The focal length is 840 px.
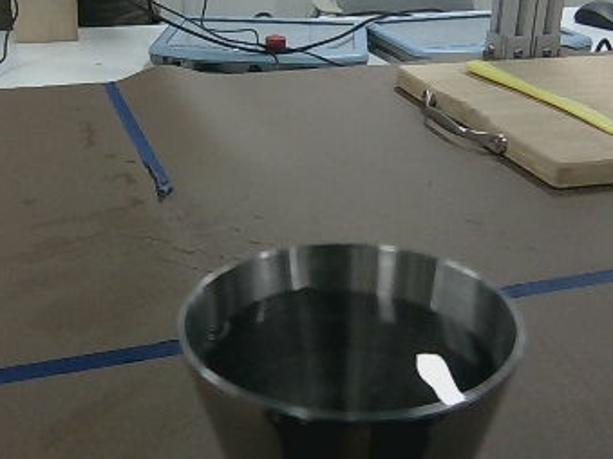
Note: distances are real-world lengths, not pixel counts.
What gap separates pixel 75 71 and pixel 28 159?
60.7 cm

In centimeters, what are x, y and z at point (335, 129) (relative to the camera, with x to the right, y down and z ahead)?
(2.1, -7.4, 61.2)

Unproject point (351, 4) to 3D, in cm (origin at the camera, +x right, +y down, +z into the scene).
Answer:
(12.7, -63.2, 232.3)

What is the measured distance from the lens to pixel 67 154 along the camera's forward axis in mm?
548

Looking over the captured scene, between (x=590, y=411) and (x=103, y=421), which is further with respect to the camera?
(x=590, y=411)

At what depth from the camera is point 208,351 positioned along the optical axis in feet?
0.621

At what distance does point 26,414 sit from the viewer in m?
0.310

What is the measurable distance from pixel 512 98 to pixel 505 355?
0.486 meters

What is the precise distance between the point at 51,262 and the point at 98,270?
0.025 metres

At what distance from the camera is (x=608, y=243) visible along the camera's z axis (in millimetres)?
460

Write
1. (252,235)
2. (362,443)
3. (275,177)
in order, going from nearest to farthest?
1. (362,443)
2. (252,235)
3. (275,177)

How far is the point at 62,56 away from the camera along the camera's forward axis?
3.840ft

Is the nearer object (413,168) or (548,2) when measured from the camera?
(413,168)

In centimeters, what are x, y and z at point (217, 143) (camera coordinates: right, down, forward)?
(-6.1, -5.9, 57.6)

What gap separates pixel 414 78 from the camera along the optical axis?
2.233ft

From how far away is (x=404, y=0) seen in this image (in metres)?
2.361

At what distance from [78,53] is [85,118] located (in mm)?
619

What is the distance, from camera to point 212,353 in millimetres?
191

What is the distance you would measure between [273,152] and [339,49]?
23.99 inches

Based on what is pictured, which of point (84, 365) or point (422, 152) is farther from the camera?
point (422, 152)

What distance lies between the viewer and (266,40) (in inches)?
43.04

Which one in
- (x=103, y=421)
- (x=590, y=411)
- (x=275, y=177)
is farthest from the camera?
(x=275, y=177)

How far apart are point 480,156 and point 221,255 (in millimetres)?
225
